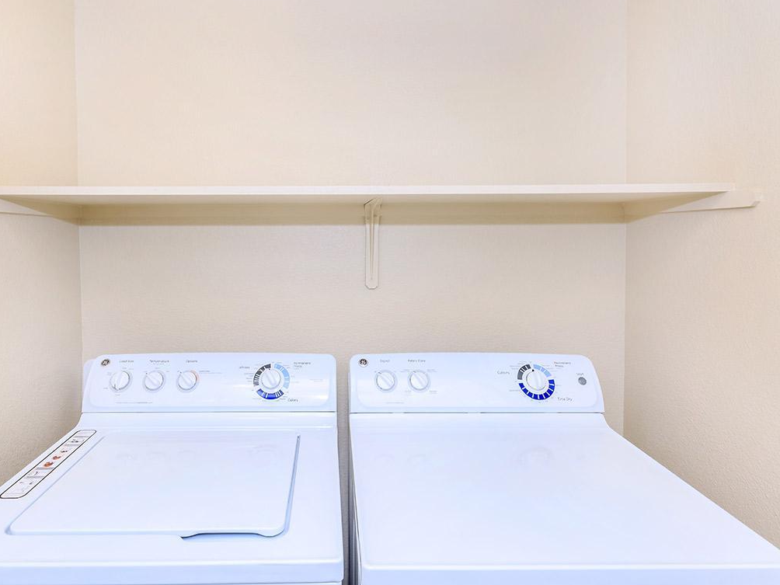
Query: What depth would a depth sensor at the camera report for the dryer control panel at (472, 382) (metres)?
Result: about 1.41 m
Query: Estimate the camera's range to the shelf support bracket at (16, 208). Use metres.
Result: about 1.33 m
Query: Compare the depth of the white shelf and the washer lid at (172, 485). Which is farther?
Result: the white shelf
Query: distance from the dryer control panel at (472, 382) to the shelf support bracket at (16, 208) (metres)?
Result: about 1.10 m
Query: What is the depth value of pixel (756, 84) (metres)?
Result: about 1.18 m
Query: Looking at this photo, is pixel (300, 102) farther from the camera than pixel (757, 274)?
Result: yes
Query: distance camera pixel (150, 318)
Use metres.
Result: about 1.65 m
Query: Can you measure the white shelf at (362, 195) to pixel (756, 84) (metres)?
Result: about 0.80 m
